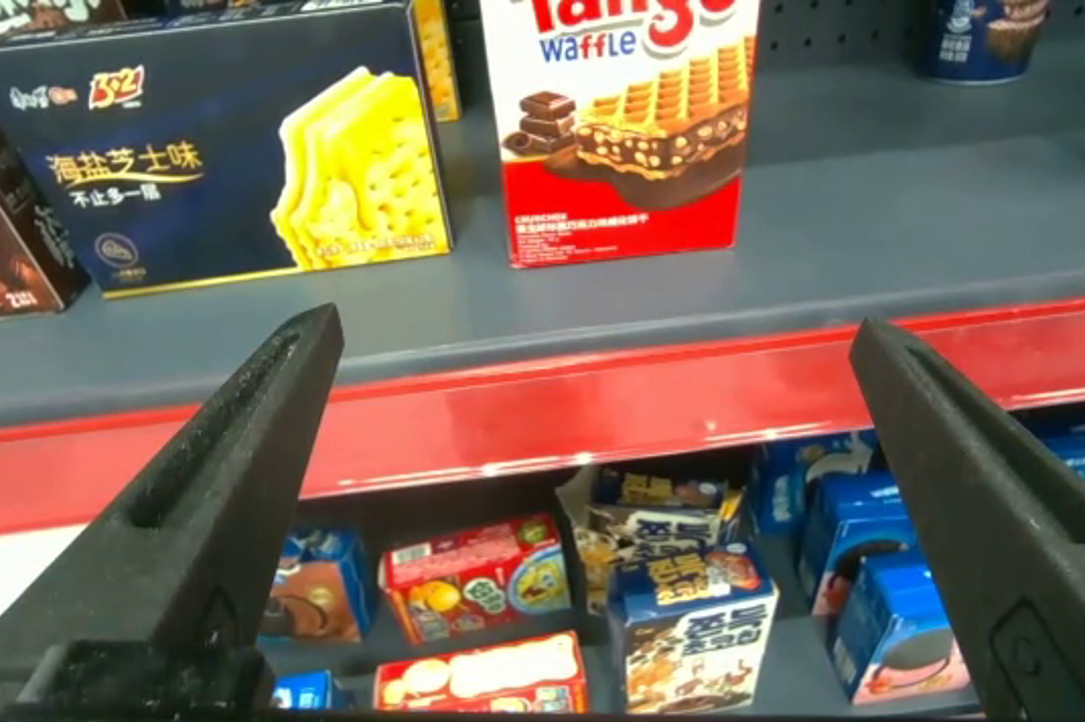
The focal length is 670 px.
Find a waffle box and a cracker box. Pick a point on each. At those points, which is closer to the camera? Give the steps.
Waffle box: at (621, 71), depth ≈ 24.1 cm
Cracker box: at (518, 676), depth ≈ 50.3 cm
Compare the depths: 24.1 < 50.3
Answer: waffle box
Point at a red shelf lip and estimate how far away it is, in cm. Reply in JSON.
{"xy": [540, 414], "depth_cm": 25.1}
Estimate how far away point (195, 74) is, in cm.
25.4
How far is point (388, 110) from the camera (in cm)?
26.7
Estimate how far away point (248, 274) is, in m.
0.311
